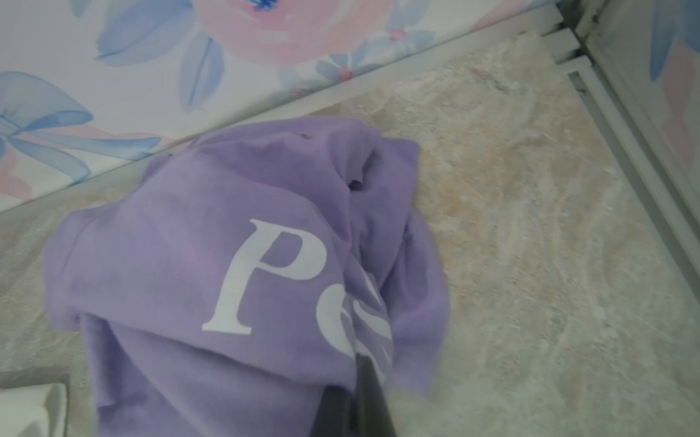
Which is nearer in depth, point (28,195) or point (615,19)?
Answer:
Checking point (28,195) against point (615,19), the one with less depth is point (615,19).
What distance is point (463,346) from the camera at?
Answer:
Judging by eye, point (463,346) is 0.203 meters from the camera.
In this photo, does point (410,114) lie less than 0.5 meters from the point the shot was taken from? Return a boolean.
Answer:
true
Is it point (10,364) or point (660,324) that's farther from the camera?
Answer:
Between point (10,364) and point (660,324), the object deeper in the scene is point (10,364).
